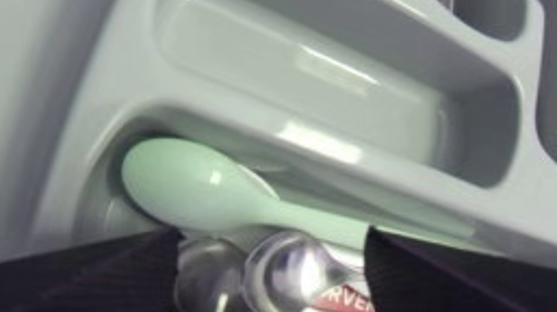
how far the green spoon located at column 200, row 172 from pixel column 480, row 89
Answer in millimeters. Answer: Roughly 103mm
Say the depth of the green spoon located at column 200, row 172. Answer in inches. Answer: Roughly 5.2in
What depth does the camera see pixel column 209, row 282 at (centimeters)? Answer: Roughly 13.7cm
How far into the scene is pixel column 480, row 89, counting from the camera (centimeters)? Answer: Roughly 16.6cm
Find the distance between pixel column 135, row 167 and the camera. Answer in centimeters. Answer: Roughly 12.9cm
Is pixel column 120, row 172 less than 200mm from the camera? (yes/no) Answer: Yes
